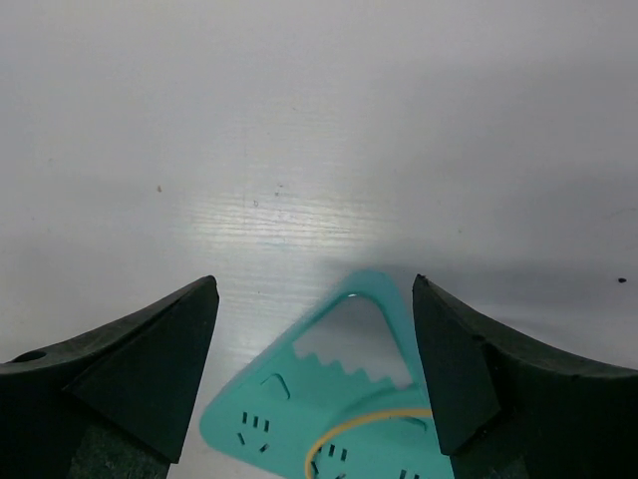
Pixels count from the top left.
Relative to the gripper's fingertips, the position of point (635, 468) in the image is lower.
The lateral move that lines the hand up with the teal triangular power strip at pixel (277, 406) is 1.9 centimeters to the left.
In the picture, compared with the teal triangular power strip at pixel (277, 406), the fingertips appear higher.
